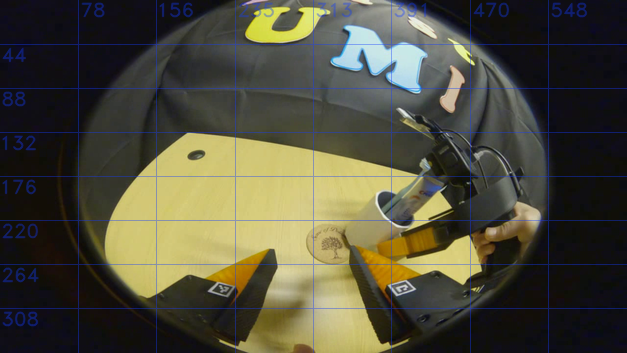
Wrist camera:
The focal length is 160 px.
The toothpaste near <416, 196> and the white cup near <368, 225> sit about four inches from each other.
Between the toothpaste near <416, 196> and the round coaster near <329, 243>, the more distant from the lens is the round coaster.
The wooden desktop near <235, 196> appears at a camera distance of fourteen inches.
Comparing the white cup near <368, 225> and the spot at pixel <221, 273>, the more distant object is the white cup near <368, 225>.
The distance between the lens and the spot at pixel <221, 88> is nineteen inches.
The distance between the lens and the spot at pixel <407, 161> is thirty-one inches.
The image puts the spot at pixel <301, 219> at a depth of fourteen inches.
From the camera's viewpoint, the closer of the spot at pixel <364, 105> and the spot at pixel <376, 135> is the spot at pixel <364, 105>.
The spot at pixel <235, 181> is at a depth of sixteen inches.
